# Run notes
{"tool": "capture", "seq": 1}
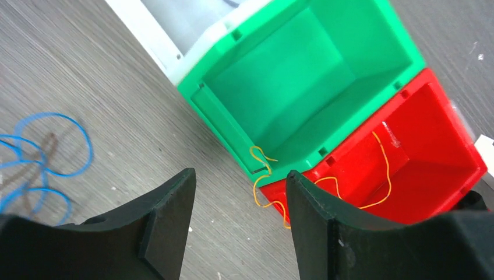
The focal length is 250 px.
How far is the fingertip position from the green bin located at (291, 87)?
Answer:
The green bin located at (291, 87) is 0.159 metres away.
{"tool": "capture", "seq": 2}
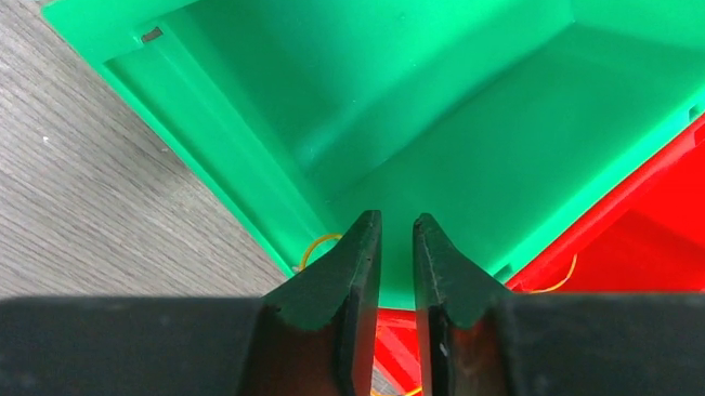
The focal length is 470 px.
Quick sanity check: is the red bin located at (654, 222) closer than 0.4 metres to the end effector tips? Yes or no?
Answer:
yes
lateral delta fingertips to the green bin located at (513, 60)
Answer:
About 0.053 metres right, I think.
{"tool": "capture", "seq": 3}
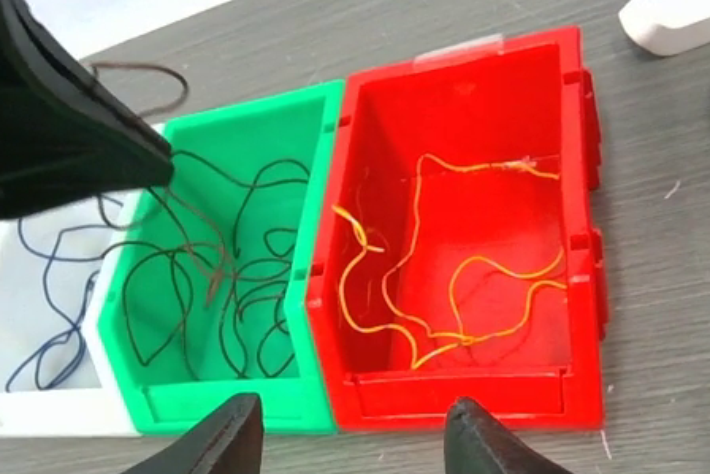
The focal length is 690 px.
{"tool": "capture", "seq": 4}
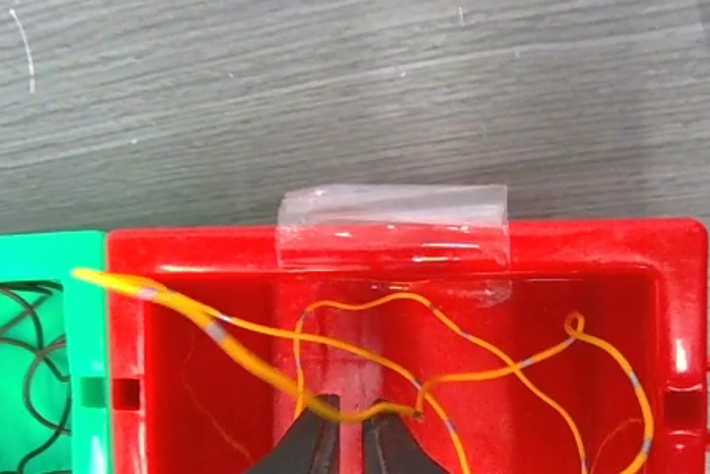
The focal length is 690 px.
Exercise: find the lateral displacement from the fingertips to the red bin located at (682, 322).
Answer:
That's 0.061 metres right.
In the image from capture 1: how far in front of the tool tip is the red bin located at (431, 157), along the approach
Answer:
0.082 metres.
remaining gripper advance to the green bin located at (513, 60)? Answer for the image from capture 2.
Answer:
0.089 metres forward.
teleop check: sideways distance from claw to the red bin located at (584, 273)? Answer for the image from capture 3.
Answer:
It comes to 0.087 metres right.
